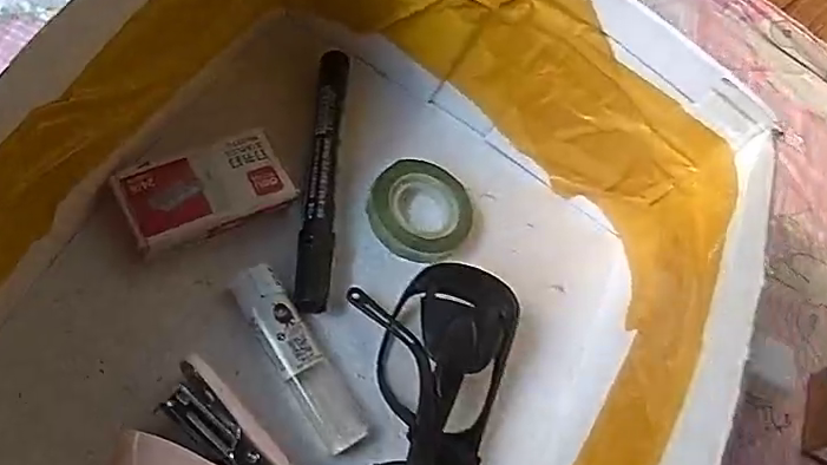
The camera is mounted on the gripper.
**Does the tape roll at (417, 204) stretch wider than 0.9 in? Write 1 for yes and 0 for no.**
1

